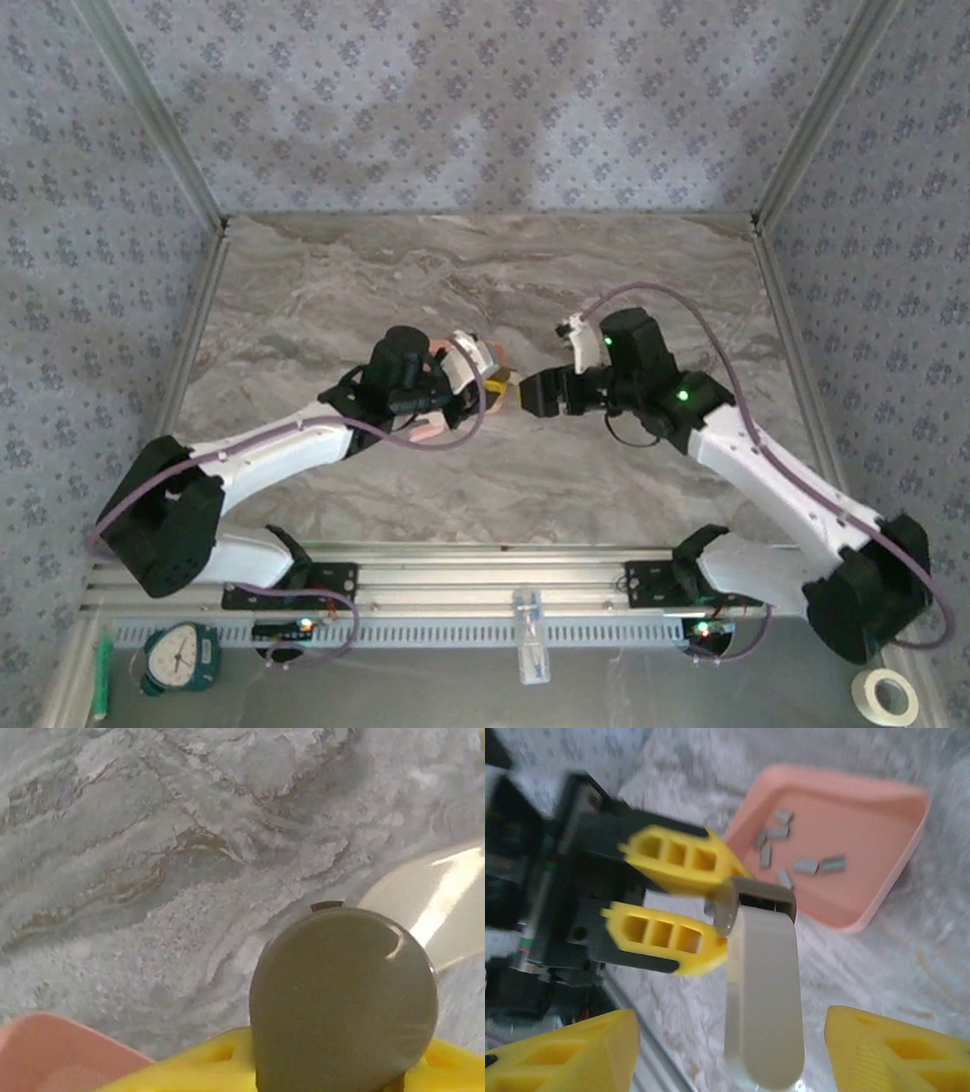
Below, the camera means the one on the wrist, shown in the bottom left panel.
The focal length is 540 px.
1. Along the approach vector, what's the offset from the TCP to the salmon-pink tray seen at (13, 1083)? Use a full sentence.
Moving straight along its axis, the tool tip reaches the level of the salmon-pink tray seen at (13, 1083) after 9.7cm.
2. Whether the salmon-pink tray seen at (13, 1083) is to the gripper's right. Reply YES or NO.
NO
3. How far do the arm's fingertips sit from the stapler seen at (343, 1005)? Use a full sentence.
The straight-line distance between the gripper tips and the stapler seen at (343, 1005) is 2.6cm.
